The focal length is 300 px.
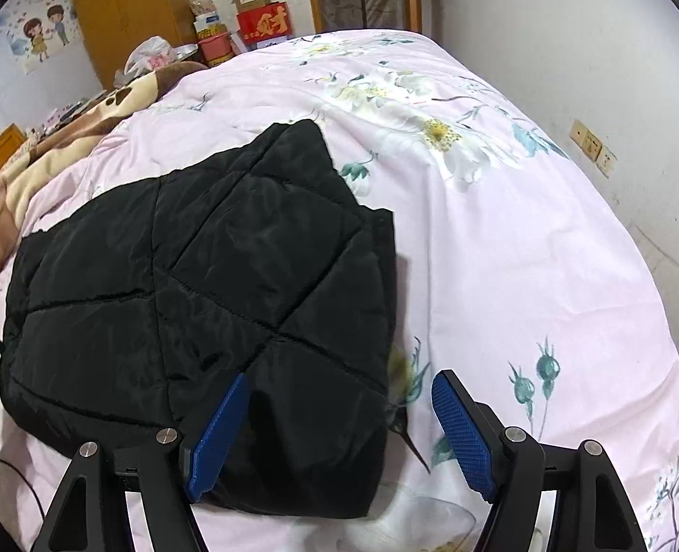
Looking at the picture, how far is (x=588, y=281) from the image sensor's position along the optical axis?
0.183 meters

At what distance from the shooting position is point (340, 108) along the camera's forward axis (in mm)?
404

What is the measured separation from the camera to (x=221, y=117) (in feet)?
1.642

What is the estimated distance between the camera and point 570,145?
2.738 ft

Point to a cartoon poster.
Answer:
(43,30)

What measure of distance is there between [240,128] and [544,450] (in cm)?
54.7

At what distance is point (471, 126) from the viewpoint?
29.1 centimetres

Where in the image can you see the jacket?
[195,289]

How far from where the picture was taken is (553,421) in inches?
5.67

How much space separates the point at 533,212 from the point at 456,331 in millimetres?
137

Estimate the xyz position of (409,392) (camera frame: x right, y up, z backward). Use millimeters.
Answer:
(47, -77, -184)

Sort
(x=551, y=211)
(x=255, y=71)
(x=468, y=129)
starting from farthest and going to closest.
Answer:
(x=255, y=71)
(x=468, y=129)
(x=551, y=211)

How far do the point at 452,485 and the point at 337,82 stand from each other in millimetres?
614

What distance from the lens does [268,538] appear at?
0.136 metres

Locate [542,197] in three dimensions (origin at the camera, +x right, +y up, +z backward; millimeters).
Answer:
(192, 79, -228)

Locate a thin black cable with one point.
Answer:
(18,471)

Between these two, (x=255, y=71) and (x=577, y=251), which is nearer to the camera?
(x=577, y=251)

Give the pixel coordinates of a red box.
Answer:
(264, 23)

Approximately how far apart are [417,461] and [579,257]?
0.210m

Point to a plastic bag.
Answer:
(146, 55)

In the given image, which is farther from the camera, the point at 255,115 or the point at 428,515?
the point at 255,115

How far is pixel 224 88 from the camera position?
62.3 cm
